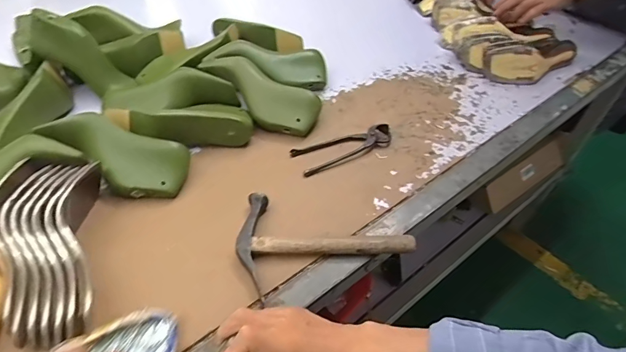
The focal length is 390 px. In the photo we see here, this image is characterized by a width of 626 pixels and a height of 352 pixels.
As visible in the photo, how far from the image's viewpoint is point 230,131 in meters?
0.628

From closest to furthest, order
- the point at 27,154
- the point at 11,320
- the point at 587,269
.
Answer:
the point at 11,320 < the point at 27,154 < the point at 587,269

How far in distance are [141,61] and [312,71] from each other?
313 millimetres

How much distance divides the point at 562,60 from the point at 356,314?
62.7cm

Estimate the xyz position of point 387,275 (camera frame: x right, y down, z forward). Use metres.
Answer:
(0.165, 0.222, 0.887)

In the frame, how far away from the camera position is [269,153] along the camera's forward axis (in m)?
0.630

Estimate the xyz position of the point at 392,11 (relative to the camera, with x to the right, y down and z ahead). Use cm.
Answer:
(22.2, -46.0, 110.2)

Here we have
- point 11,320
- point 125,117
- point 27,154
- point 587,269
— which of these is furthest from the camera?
point 587,269

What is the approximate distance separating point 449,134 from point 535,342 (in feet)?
1.246

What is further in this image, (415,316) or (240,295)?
(415,316)

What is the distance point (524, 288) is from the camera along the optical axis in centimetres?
126.9

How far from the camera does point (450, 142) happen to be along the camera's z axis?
2.133ft

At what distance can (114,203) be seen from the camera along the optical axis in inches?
21.93

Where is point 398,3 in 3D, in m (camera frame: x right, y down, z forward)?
(0.235, -0.474, 1.083)

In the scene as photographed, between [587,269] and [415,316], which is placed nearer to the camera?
[415,316]

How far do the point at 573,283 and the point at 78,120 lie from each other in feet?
4.478

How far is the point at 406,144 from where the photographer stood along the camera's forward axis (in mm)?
653

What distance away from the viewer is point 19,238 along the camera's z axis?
457 mm

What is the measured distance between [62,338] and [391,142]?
1.689 ft

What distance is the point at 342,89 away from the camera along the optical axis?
2.508ft

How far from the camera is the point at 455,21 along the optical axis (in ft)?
2.713

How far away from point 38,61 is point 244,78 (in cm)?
36.4
